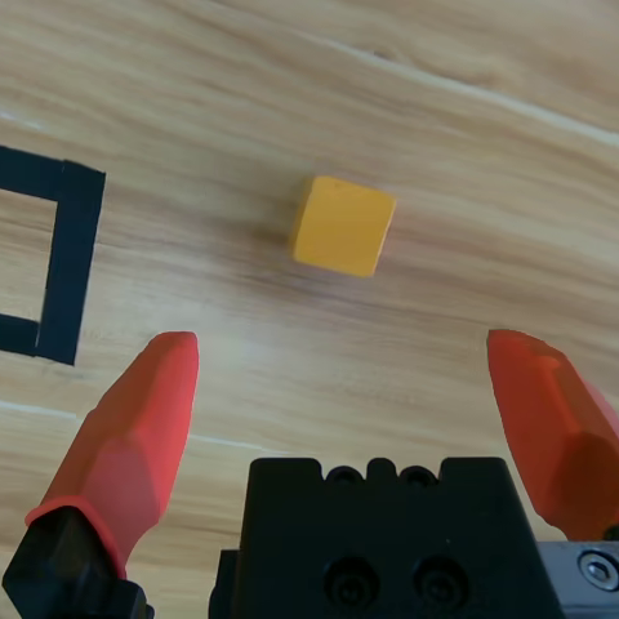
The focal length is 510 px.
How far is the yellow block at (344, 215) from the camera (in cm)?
22.6
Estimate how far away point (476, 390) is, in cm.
30.3
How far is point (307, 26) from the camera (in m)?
0.236
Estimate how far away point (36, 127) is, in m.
0.233
